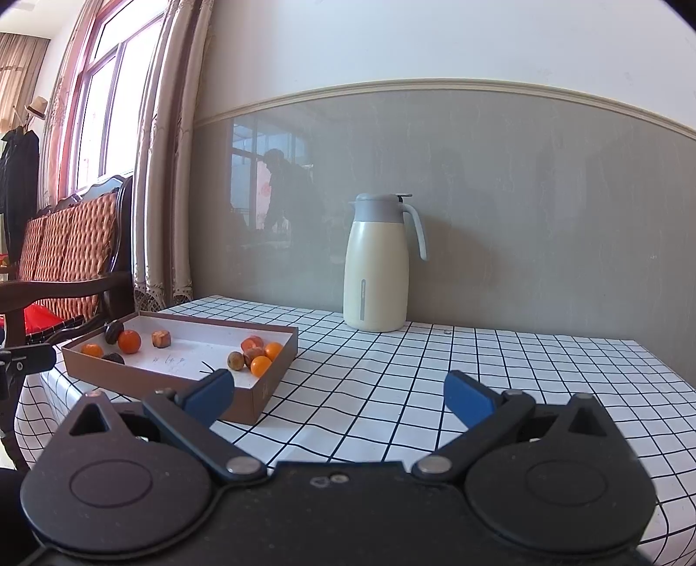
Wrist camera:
Checking: how far is the tray at (201, 346) from my camera right now? 52.9 cm
How big is the grey lid at (370, 207) along its longest side? 9.4 cm
depth from camera for the jug at (375, 280) 63.0 cm
How far away does the grey lid at (370, 207) sit from the point where this was shot? 62.1 cm
